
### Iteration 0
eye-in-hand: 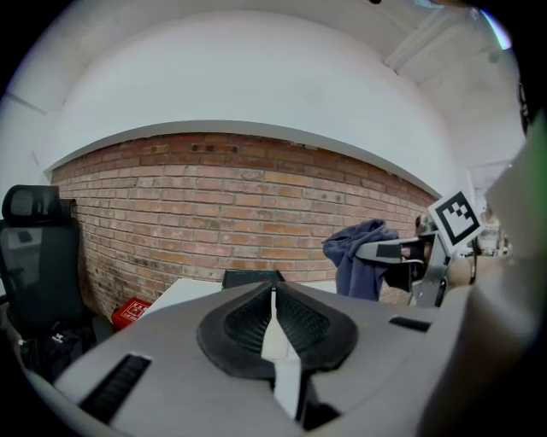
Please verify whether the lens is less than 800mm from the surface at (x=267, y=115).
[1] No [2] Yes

2

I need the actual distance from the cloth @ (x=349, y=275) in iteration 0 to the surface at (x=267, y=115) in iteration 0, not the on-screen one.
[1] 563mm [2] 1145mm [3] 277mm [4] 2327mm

1

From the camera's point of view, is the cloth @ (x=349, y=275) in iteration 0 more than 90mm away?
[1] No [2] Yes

2


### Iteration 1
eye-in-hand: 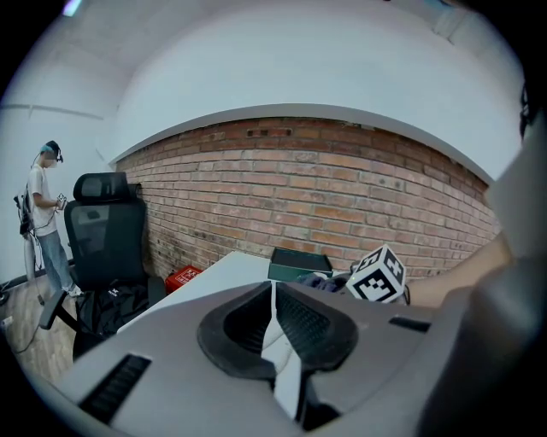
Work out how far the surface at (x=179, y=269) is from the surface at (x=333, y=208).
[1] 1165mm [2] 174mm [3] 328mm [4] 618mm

1

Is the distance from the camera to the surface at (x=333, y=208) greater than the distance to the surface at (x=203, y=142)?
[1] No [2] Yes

1

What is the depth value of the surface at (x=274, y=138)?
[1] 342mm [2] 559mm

2


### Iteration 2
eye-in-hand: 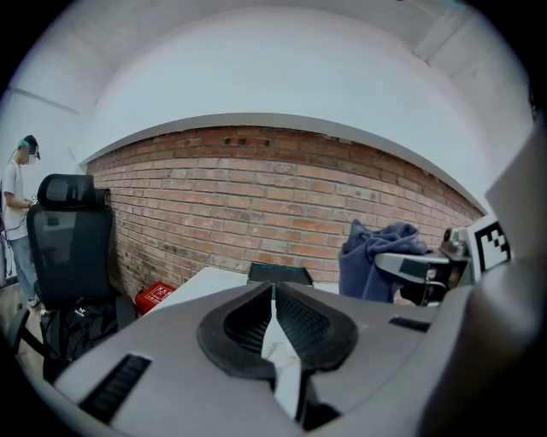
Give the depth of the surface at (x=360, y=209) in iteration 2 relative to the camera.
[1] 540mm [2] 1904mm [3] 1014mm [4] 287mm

1

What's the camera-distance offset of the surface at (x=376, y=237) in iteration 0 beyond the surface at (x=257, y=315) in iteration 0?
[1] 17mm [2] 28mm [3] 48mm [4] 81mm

4

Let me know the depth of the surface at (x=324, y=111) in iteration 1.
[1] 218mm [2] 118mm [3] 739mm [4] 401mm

4

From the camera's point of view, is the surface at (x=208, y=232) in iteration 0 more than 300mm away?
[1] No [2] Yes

2

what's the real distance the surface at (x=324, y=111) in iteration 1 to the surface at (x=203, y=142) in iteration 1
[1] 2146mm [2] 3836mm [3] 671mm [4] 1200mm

3

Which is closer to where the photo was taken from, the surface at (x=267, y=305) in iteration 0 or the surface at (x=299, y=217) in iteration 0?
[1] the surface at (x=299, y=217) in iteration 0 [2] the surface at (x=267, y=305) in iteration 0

2

